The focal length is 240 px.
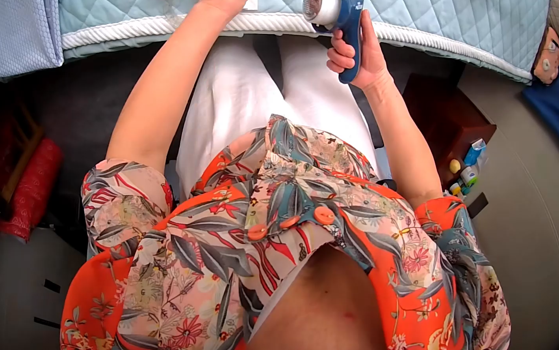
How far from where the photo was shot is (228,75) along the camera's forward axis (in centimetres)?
43.9

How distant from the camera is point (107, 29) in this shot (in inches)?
11.63

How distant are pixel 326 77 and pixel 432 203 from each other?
35.1cm

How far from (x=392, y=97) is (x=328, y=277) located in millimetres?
281

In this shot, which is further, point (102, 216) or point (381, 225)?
point (102, 216)

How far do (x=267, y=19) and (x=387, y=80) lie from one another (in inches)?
9.13

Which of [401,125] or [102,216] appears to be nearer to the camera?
[102,216]

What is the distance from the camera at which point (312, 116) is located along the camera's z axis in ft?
1.208

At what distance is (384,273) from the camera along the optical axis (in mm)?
130

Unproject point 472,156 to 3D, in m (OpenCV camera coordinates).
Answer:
(1.047, -0.053, 0.994)

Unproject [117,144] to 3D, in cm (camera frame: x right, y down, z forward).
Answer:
(-16.8, -2.7, 21.2)

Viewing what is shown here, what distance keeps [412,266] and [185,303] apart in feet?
0.498

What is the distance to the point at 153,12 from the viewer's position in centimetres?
30.4

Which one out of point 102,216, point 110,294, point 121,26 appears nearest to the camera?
point 110,294

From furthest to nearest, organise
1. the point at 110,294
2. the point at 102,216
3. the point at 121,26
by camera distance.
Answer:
the point at 121,26 > the point at 102,216 > the point at 110,294

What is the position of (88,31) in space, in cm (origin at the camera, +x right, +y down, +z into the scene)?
(-35.1, -25.6, 28.3)

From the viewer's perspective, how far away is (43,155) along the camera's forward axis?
909 millimetres

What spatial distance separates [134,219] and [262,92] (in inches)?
12.09

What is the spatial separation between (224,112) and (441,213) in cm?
34.4

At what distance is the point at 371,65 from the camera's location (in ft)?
1.046

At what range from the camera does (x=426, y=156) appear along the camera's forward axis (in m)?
0.313

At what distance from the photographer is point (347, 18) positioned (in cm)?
26.8
